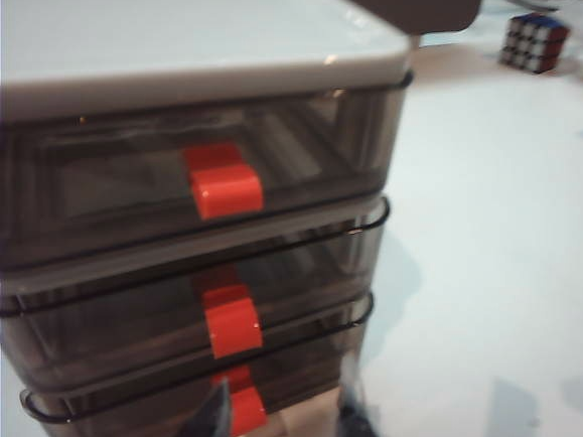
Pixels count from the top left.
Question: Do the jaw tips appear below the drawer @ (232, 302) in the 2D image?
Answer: yep

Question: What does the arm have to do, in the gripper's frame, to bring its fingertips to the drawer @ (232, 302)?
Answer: 0.025 m left, 0.021 m down, 0.056 m forward

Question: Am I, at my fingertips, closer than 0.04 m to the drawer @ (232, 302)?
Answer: nope

